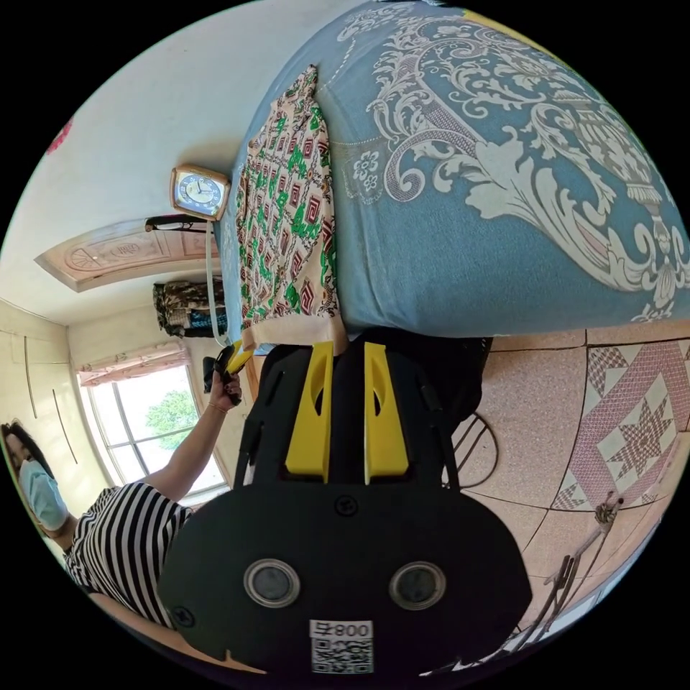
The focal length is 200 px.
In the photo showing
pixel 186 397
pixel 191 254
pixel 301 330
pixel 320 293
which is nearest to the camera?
pixel 320 293

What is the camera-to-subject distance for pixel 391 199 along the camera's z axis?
16.4 centimetres

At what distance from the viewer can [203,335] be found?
2654 millimetres

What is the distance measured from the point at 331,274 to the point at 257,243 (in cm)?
44.1

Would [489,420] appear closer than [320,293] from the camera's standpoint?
No

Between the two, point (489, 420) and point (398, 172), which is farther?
point (489, 420)

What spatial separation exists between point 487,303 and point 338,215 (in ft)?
0.67

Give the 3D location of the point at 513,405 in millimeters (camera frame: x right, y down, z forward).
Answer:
(598, 198, 558)

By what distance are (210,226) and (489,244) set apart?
1.69 meters

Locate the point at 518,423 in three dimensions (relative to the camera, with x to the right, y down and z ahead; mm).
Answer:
(625, 269, 542)

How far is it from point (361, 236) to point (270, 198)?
39.8cm

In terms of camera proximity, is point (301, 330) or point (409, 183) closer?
point (409, 183)

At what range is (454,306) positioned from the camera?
156 millimetres

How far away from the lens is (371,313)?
8.82 inches

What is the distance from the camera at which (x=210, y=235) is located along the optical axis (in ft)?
3.59

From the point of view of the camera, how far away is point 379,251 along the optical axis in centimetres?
18.7

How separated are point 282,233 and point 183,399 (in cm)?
382.5

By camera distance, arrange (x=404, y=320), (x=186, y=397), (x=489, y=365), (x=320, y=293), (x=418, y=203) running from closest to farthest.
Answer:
(x=418, y=203) → (x=404, y=320) → (x=320, y=293) → (x=489, y=365) → (x=186, y=397)

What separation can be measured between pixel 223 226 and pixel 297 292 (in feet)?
4.17

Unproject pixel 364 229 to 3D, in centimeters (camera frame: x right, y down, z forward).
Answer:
(1.9, -13.1, 19.7)

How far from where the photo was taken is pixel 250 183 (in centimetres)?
53.0

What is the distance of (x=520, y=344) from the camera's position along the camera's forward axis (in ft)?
1.71

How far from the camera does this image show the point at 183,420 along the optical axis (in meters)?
2.77
